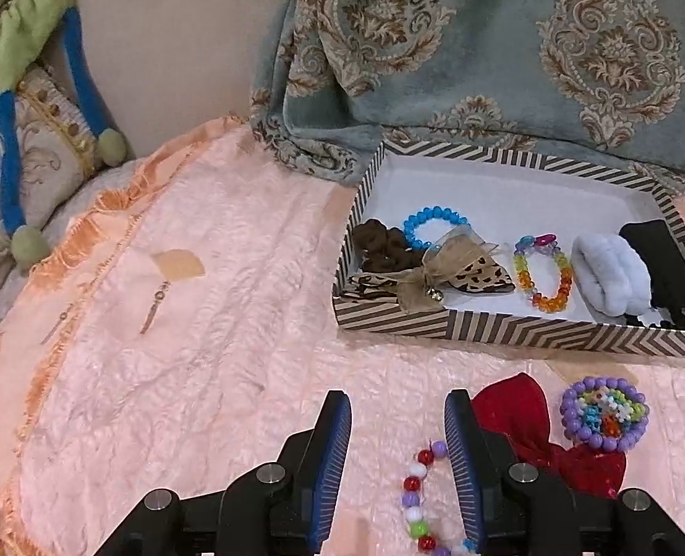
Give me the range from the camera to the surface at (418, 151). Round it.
39 centimeters
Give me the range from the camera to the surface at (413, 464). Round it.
20 centimeters
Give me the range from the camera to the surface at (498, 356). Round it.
24 centimeters
